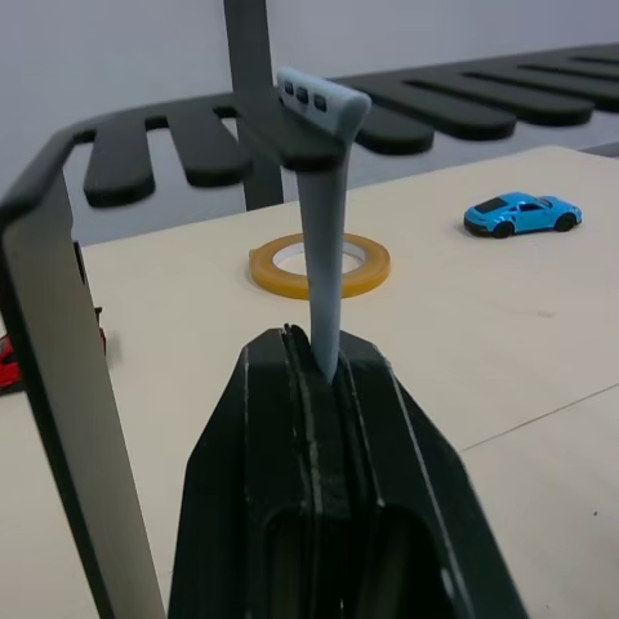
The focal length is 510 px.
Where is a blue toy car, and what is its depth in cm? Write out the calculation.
Location: (511, 213)
Opposite edges: (465, 219), (578, 207)
Size in pixels = √((578 − 465)² + (219 − 207)²) = 114 px
Real size ≈ 10.3 cm
Depth = focal length × real size ÷ size in pixels = 510 × 10.3 ÷ 114 = 46.1 cm
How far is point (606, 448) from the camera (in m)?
0.23
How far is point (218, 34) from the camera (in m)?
0.65
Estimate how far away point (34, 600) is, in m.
0.20
